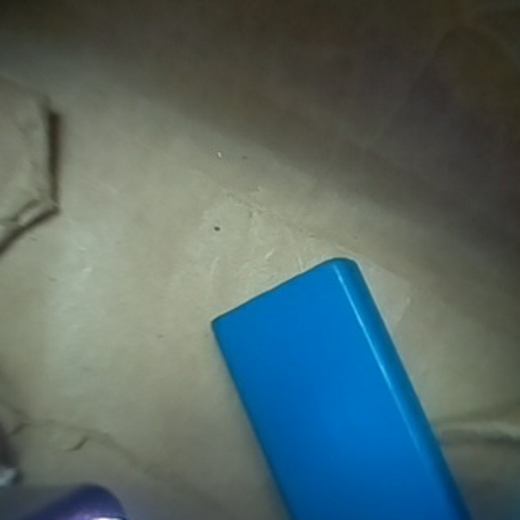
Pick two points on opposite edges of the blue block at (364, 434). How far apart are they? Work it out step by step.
Real size ≈ 3.0 cm
Opposite edges: (272, 474), (421, 410)
Apparent size = √((421 - 272)² + (474 - 410)²) = 162 px
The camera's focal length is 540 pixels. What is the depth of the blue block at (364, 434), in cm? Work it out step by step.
Depth = focal length · real size / apparent size = 540 · 3.0 / 162 = 10.0 cm
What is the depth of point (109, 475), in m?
0.109
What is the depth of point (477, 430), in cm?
11.2
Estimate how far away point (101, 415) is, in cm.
11.0
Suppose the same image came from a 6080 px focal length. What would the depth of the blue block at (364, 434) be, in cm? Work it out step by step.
Depth = focal length · real size / apparent size = 6080 · 3.0 / 162 = 112.6 cm
